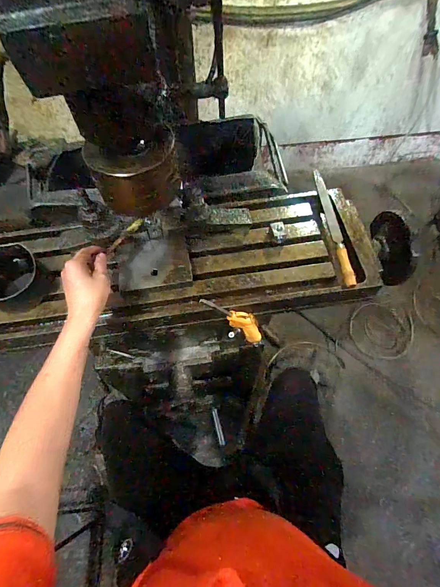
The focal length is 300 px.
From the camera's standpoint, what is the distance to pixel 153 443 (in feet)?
2.00

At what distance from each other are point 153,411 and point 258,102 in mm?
1535

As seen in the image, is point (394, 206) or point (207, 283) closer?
point (207, 283)

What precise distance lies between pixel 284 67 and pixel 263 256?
52.56 inches

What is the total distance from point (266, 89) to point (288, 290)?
4.535 feet

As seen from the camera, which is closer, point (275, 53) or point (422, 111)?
point (275, 53)

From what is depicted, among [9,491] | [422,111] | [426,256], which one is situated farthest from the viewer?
[422,111]

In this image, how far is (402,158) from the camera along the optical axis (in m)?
1.99

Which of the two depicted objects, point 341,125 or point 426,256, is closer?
point 426,256

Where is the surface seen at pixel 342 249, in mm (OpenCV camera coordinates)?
(223, -78, 564)

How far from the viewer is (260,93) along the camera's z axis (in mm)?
1525

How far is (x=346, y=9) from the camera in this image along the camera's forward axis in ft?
4.32

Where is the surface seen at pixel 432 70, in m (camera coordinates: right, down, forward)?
(0.994, -1.040, 1.515)

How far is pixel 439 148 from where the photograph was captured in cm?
194.2

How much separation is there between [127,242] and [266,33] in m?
1.30

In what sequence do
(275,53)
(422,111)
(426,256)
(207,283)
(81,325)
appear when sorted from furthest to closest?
(422,111) > (275,53) > (426,256) > (207,283) > (81,325)

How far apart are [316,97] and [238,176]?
1.28 metres

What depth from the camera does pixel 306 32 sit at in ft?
4.46

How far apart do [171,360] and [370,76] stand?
1.69 m

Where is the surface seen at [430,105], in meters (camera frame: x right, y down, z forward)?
(1.094, -0.972, 1.669)

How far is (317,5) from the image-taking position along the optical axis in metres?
1.29

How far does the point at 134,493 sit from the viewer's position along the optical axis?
0.57m

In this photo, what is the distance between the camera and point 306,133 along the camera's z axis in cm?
174.6
